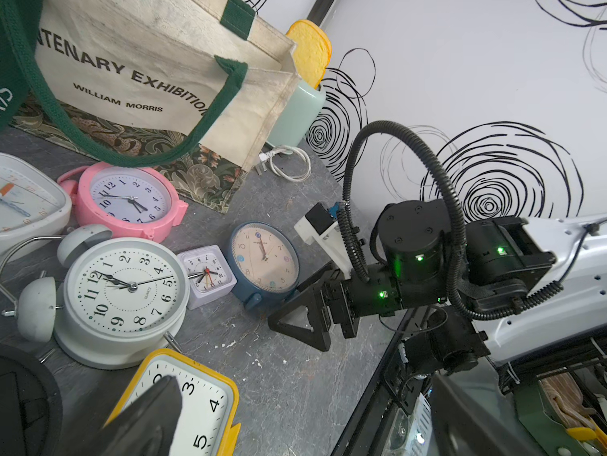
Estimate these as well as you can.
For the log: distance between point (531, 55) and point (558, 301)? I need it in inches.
19.2

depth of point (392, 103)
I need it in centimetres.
72.4

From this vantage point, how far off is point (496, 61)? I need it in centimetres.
58.7

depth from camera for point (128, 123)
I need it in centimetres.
32.8

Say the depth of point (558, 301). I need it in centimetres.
35.1

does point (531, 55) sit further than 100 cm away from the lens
Nope

